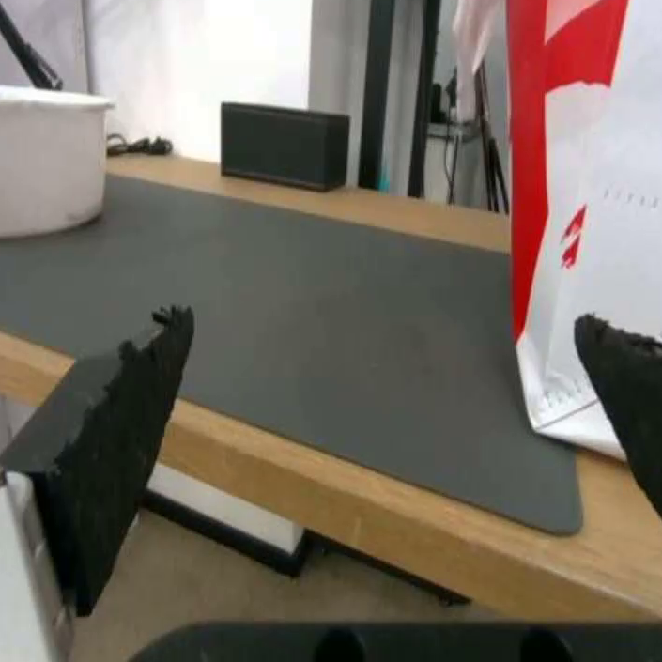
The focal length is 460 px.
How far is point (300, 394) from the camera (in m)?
0.29
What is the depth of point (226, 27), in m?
0.89
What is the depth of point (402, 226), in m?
0.64
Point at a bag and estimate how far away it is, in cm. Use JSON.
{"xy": [653, 92], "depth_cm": 20.1}
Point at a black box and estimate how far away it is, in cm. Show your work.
Pixel: (286, 146)
Edges: (220, 140), (347, 154)
Size in pixels = sqrt((347 - 220)**2 + (154 - 140)**2) = 128 px
Physical size ~ 22.6 cm
Distance = focal length * physical size / size in pixels = 460 * 22.6 / 128 = 81.2 cm
